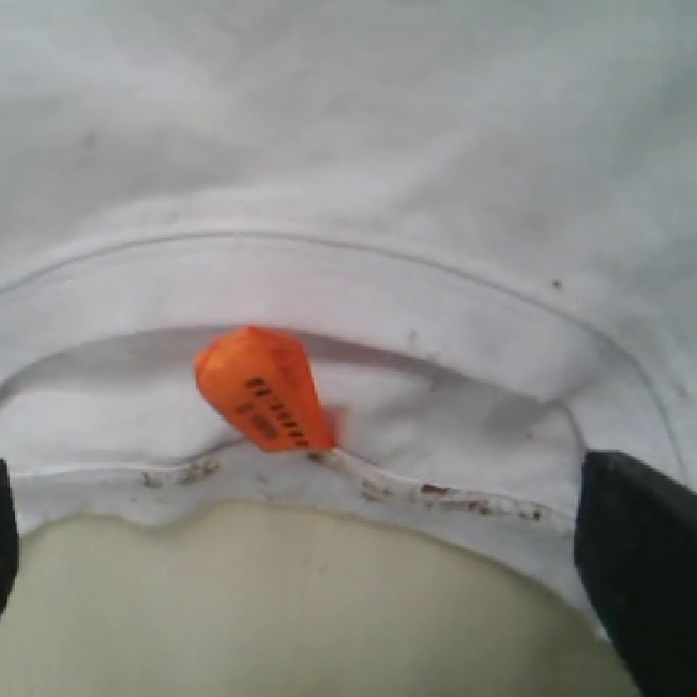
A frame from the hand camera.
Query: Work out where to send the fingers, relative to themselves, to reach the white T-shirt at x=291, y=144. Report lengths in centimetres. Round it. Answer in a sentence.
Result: The arm brings its fingertips to the white T-shirt by translating the gripper 0 cm left, 5 cm up and 4 cm forward.
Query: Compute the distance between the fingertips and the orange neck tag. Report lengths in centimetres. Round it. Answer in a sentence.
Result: The straight-line distance between the gripper tips and the orange neck tag is 2 cm.
